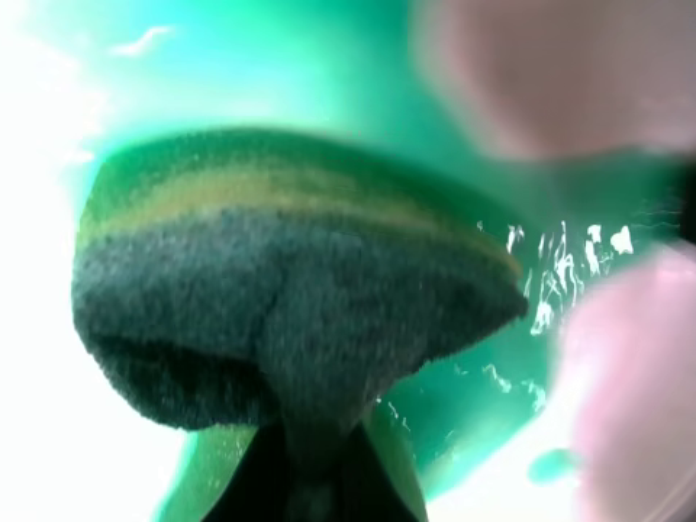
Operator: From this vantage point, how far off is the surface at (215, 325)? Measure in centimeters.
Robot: 7.5cm
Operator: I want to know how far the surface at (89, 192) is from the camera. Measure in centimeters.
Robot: 7.5cm
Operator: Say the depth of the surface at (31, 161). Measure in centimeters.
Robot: 7.2cm
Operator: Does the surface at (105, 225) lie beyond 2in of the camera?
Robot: Yes
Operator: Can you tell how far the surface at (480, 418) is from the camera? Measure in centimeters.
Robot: 11.5cm
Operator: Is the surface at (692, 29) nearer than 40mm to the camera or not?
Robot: No
